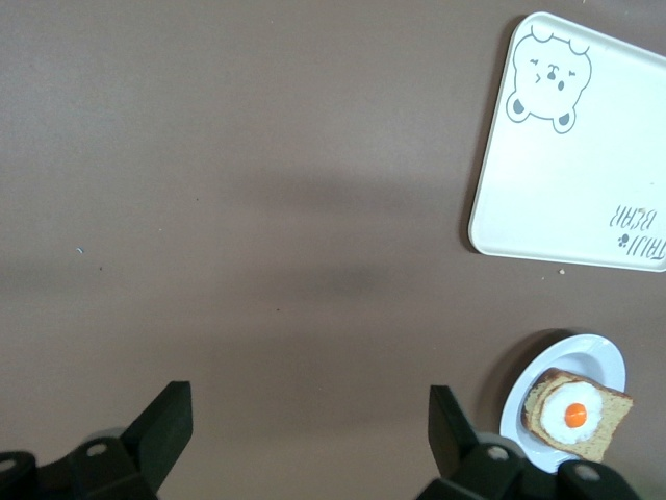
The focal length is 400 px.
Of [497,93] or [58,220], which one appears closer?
[58,220]

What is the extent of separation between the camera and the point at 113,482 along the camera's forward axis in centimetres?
9.0

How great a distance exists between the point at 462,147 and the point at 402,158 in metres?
0.075

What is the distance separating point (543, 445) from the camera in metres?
0.585

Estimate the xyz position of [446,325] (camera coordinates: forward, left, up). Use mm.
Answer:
(499, -137, -88)

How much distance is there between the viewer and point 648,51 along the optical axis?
0.486 meters

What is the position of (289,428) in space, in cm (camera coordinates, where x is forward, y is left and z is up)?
(46.3, 5.4, -20.0)

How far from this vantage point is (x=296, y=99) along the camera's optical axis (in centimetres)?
37.7

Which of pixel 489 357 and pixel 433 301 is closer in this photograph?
pixel 433 301

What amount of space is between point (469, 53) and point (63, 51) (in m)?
0.373

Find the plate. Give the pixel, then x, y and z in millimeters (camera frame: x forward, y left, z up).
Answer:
[609, 359], at (562, -384, -148)

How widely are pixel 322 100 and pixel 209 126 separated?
10.8 cm

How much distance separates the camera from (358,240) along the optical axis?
43.3 cm

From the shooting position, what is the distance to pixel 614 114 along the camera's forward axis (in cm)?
49.7

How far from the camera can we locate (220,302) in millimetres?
401

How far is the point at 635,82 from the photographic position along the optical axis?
0.495 metres

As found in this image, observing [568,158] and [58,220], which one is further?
[568,158]

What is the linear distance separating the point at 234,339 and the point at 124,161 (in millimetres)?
197
